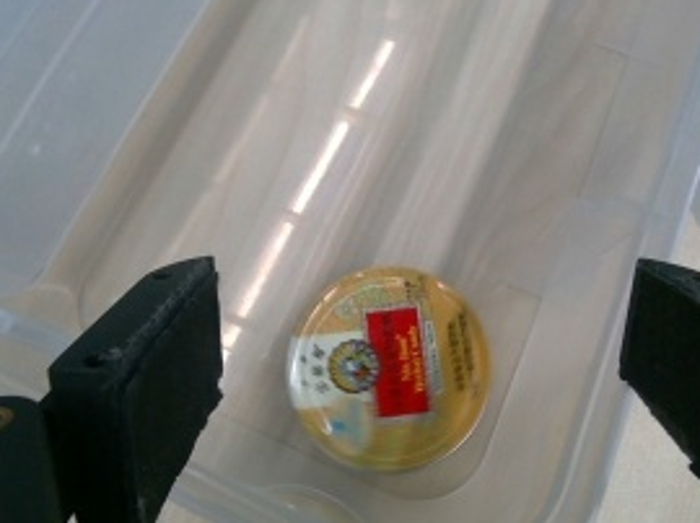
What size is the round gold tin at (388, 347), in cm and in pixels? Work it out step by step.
Physical size ≈ 7.0 cm
Endpoints: (388, 267), (388, 469)
Apparent size = 469 − 267 = 202 px
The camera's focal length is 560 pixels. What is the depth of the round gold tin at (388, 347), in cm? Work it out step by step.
Depth = focal length × physical size ÷ apparent size = 560 × 7.0 ÷ 202 = 19.4 cm
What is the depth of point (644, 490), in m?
0.206
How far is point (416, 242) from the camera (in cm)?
23.5
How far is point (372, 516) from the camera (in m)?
0.207
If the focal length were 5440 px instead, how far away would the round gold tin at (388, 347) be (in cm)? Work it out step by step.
Depth = focal length × physical size ÷ apparent size = 5440 × 7.0 ÷ 202 = 188.5 cm
